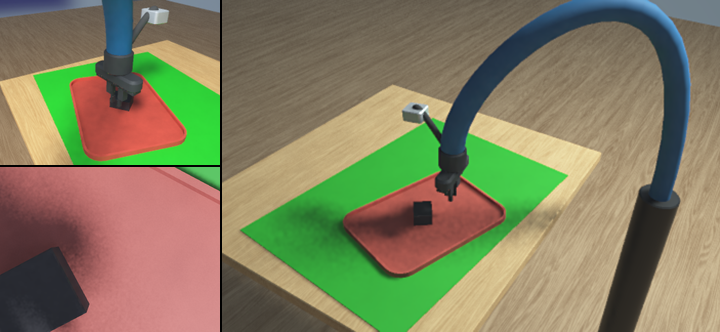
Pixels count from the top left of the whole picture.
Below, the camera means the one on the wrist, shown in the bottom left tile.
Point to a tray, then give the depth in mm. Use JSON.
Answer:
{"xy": [134, 257], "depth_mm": 204}

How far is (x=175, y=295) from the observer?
20.4cm

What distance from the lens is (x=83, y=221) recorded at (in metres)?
0.20

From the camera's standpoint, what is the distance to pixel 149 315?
0.20 m

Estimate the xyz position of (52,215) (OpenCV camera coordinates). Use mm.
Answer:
(-34, -20, 203)

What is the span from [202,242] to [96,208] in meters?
0.07

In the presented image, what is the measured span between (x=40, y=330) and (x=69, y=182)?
8.5cm

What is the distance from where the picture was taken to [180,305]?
0.670 ft

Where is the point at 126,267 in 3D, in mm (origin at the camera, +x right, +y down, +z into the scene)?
(10, 11, 204)

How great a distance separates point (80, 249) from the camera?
0.668 ft

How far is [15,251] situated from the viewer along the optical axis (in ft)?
0.67

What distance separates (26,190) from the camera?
203 millimetres

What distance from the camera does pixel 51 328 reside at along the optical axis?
0.588 feet

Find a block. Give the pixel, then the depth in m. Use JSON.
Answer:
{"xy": [30, 299], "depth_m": 0.179}
